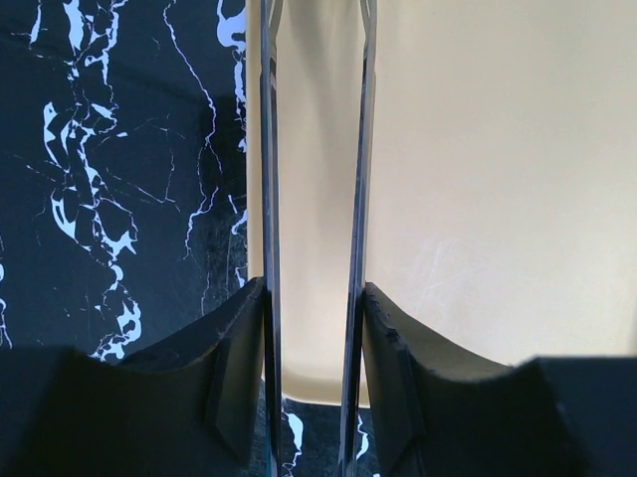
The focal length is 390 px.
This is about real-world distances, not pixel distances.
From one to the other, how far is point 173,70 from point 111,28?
1.58 inches

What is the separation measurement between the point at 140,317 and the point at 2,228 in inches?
4.01

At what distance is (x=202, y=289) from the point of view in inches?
9.18

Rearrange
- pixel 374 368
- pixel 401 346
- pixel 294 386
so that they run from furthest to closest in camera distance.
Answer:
pixel 294 386 → pixel 374 368 → pixel 401 346

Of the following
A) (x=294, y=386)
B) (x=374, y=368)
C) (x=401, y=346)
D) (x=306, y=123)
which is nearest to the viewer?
(x=401, y=346)

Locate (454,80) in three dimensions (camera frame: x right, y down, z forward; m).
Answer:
(0.067, -0.081, 0.192)

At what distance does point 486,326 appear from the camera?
217 mm

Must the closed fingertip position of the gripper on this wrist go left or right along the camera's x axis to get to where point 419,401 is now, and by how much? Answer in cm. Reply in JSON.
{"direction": "right", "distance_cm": 1.9}

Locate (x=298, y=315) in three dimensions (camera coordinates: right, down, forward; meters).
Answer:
(-0.013, 0.043, 0.226)

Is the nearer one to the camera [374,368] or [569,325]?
[374,368]

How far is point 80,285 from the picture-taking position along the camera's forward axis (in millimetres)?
241

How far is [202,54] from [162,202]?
0.084 meters

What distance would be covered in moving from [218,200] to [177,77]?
7.0 cm

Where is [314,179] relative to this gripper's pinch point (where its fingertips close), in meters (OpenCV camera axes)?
(-0.001, -0.053, 0.059)

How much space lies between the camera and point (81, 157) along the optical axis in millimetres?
224

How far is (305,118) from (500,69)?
3.91 inches

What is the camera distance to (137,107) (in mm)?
214

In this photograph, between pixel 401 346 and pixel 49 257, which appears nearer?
pixel 401 346

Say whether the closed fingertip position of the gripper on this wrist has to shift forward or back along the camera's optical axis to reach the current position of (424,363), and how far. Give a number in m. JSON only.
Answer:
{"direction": "back", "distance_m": 0.076}

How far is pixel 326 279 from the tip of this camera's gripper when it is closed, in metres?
0.071

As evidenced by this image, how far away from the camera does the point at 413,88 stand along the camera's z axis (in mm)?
195

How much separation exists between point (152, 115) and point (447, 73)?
0.159 metres

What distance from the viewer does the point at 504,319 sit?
0.215 meters

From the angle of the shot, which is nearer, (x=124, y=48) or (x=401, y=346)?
(x=401, y=346)

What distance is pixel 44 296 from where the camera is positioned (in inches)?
9.66

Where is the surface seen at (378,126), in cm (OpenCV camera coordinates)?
(3.0, -6.0, 20.0)

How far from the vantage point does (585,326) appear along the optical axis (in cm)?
21.0
